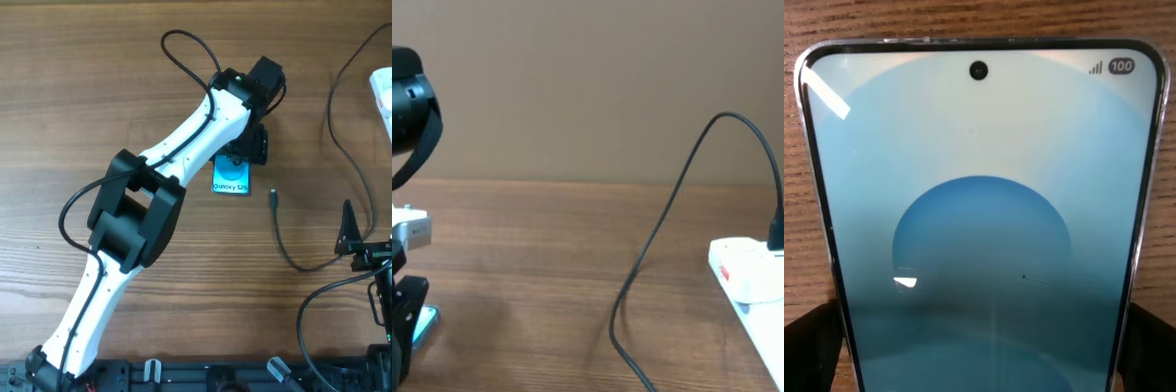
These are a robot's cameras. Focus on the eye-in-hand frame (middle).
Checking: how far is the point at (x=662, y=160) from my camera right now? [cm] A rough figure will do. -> I'd estimate 64 centimeters.
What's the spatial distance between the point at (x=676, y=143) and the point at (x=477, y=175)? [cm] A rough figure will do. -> ~31 centimeters
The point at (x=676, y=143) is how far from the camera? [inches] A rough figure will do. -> 25 inches.
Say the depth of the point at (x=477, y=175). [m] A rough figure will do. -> 0.68 meters or so.
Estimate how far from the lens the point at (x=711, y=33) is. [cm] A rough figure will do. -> 55 centimeters from the camera.
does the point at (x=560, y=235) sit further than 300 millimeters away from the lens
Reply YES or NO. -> YES
